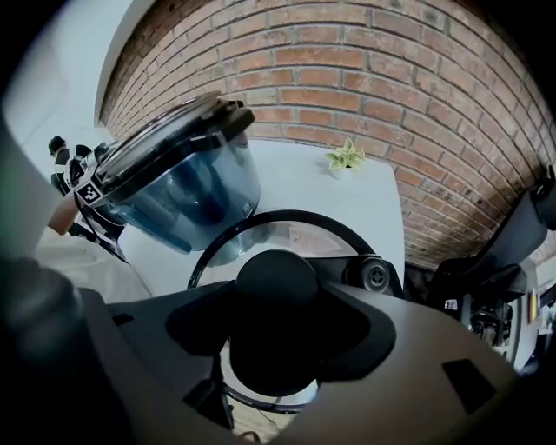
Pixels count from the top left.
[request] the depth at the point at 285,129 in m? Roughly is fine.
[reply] 0.39 meters.
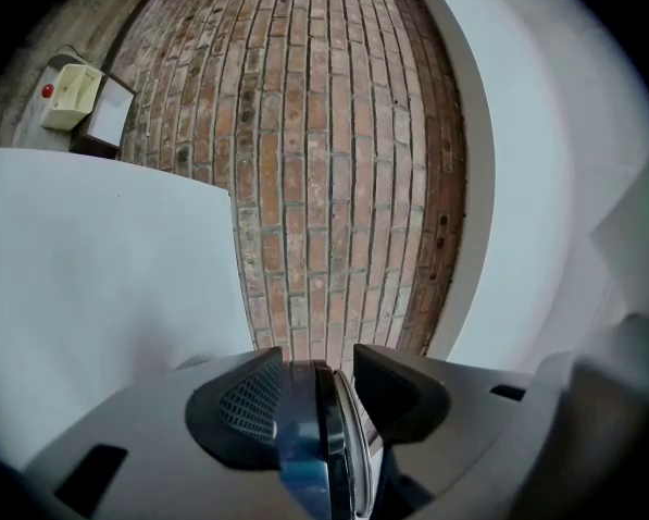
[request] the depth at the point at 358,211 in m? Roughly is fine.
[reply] 0.41 meters.
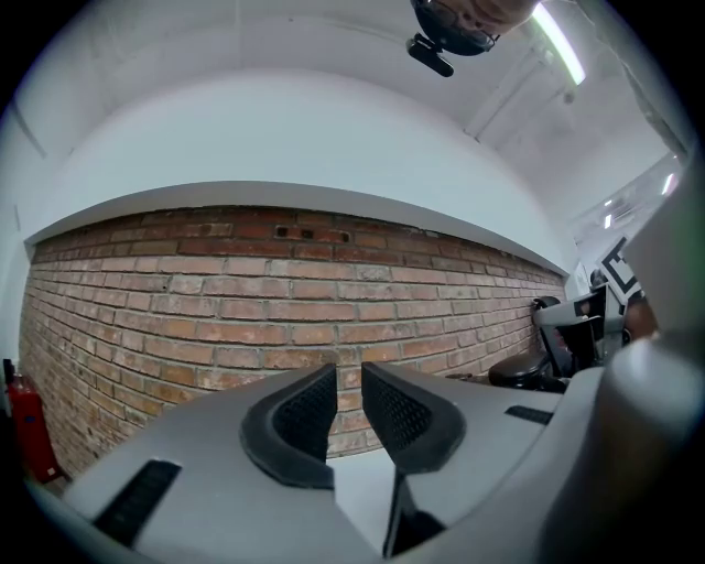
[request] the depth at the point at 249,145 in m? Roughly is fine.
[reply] 0.36 meters.
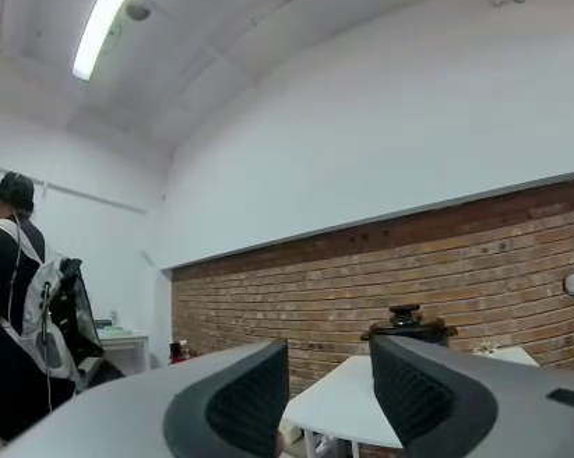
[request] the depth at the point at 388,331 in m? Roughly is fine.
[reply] 0.53 meters.
